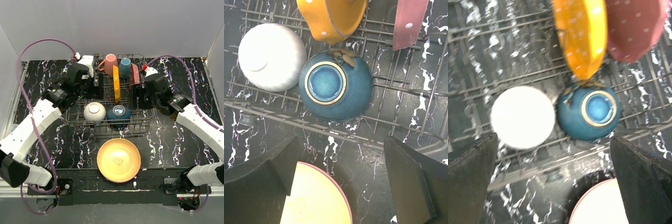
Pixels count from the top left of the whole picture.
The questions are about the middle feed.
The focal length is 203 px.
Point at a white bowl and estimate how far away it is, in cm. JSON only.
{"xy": [271, 56], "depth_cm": 30.3}
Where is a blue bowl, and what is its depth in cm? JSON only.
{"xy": [334, 86], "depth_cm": 27.6}
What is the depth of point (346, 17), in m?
0.266
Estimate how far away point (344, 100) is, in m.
0.279
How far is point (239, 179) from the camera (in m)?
0.070
